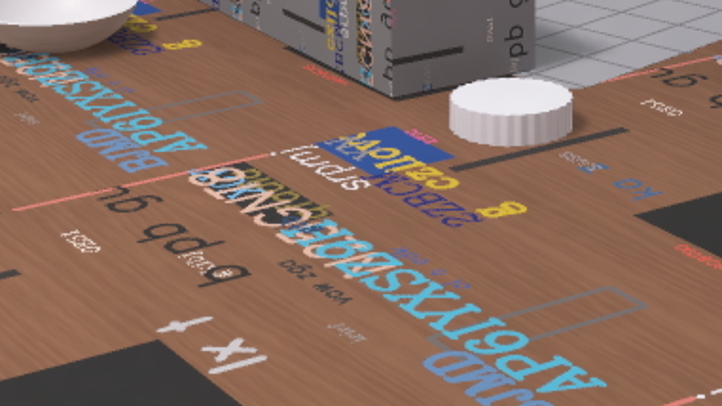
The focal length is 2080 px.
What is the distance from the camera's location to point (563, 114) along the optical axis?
0.85 metres

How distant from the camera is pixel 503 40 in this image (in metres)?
0.93

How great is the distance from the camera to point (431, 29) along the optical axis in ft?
2.97

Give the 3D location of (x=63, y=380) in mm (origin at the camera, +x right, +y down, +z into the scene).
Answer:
(-92, 55, 652)

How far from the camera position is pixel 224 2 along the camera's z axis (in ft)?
3.41

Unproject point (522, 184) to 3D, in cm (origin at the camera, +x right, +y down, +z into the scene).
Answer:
(6.2, -0.7, 80.3)

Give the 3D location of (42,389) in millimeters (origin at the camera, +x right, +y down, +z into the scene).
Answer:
(-98, 57, 646)

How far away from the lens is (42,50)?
978 mm

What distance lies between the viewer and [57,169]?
83.4 centimetres

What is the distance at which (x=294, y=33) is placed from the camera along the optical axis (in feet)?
3.21

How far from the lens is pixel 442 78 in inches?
36.09

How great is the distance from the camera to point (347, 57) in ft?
3.07
